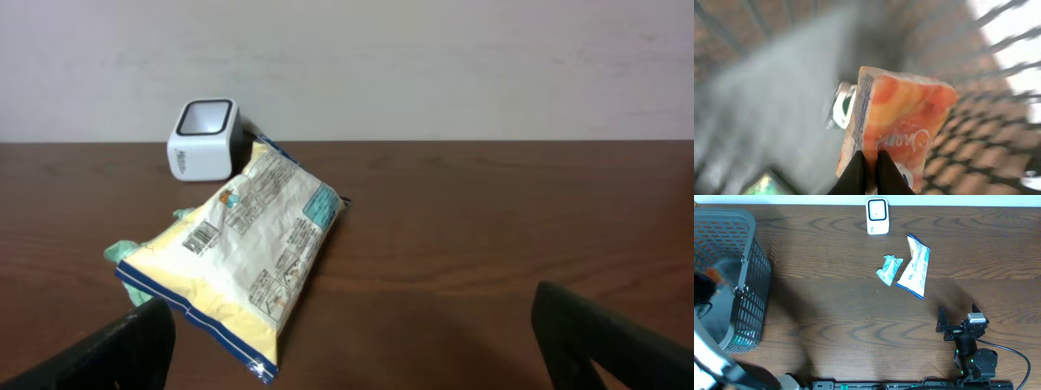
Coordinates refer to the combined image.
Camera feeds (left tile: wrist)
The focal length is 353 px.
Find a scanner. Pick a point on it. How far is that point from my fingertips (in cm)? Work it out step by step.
Where the fingertips would meet: pixel (342, 322), depth: about 9.5 cm
Scanner: pixel (203, 137), depth: about 48.0 cm
Forward = object depth - fingertip depth = 48.0 - 9.5 = 38.5 cm
Right of the fingertips: about -19.2 cm
Down from the fingertips: about -11.1 cm
Total distance = sqrt(forward^2 + right^2 + down^2) = sqrt(38.5^2 + (-19.2)^2 + (-11.1)^2) = 44.4 cm
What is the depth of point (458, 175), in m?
0.495
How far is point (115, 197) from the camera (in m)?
0.477
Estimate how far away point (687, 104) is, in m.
0.543
